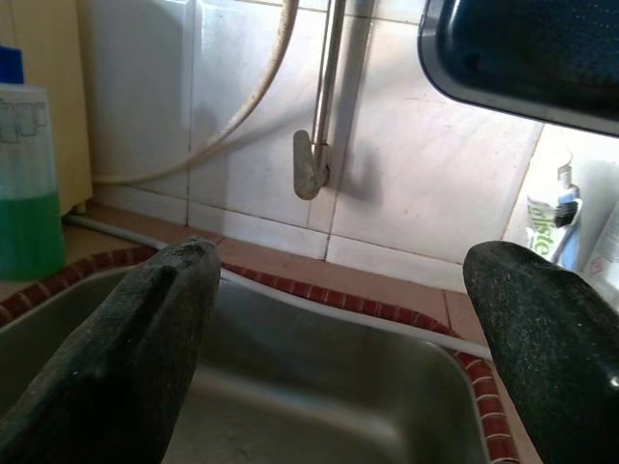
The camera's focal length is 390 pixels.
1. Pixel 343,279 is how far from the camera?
449 mm
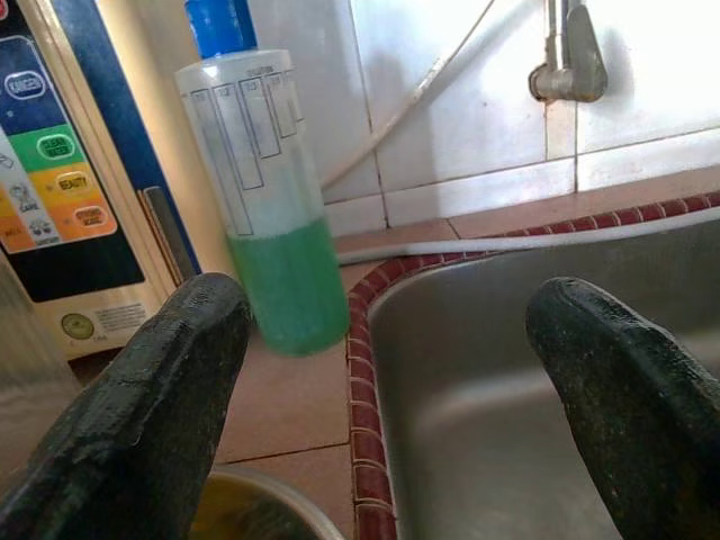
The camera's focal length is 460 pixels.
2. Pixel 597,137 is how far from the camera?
426 mm
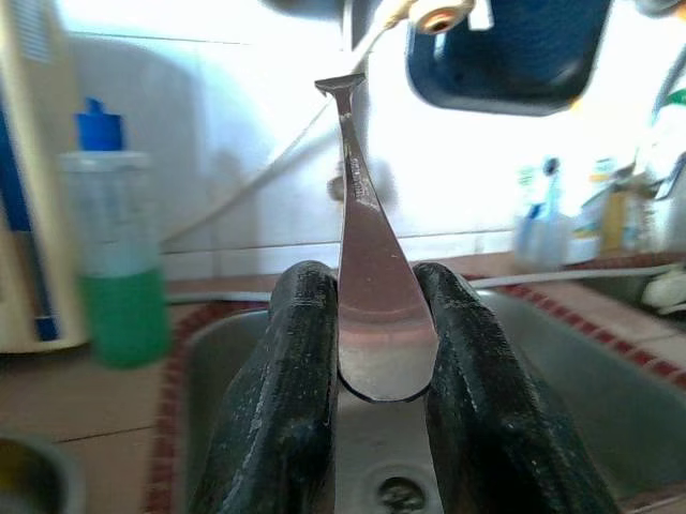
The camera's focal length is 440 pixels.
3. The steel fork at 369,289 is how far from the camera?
88 mm
